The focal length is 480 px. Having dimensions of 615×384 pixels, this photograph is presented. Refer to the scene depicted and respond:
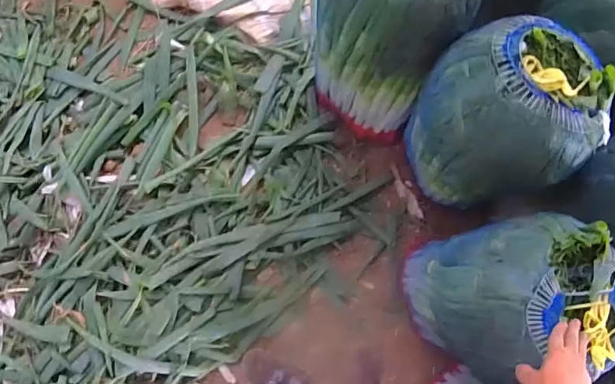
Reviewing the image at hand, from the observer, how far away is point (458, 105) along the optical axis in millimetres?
692

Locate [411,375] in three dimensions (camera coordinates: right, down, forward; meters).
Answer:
(0.281, 0.484, 1.193)

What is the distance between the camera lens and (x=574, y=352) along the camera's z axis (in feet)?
1.68

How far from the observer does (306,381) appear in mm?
1126

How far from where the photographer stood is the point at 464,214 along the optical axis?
1.18 meters

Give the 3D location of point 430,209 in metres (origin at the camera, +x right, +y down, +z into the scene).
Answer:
(0.329, 0.043, 1.255)

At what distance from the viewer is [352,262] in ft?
4.14

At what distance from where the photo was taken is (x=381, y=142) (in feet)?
4.20

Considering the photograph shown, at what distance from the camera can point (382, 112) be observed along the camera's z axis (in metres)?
1.15

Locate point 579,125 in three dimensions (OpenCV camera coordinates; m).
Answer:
(0.380, -0.107, 0.599)

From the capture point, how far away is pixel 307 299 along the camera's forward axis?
122.5 centimetres

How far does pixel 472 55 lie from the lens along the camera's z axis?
670mm
